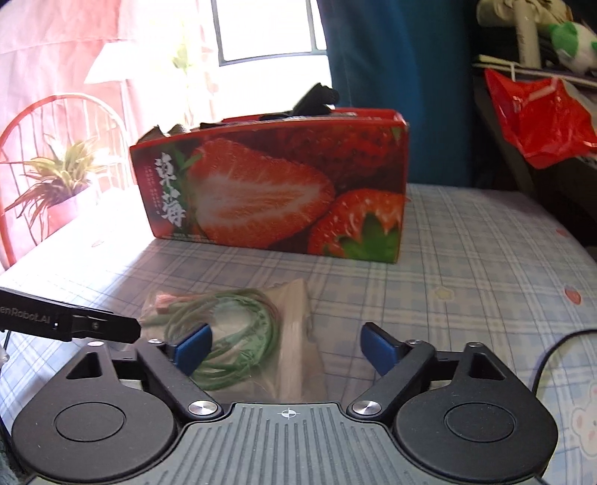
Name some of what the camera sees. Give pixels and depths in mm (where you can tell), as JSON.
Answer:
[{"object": "coiled green cable", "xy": [239, 336]}, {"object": "strawberry box", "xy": [277, 187], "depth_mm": 243}, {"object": "clear zip bag", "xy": [261, 336]}, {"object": "checked tablecloth", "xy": [466, 269], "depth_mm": 225}]

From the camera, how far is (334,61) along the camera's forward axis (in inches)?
16.05

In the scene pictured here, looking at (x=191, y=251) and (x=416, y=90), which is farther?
(x=416, y=90)

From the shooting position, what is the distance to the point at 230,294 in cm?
22.5

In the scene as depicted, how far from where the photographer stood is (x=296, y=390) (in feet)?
0.475

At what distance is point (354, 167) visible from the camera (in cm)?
20.9

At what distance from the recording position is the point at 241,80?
1722 millimetres

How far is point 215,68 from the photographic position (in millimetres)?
877

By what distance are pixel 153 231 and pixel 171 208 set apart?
2.31 inches

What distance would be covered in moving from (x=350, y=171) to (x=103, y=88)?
684 millimetres

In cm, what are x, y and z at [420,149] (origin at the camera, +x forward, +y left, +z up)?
(44.2, -25.0, 20.5)

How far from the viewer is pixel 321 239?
25.8 centimetres

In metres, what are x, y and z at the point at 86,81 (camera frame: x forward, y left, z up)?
(0.433, 0.479, 0.433)

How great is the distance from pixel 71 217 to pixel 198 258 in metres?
0.463

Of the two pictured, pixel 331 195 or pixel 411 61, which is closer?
pixel 331 195

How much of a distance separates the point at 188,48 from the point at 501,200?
1012 mm

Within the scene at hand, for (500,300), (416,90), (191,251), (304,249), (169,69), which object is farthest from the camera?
(169,69)

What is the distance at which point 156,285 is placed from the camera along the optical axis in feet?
0.841
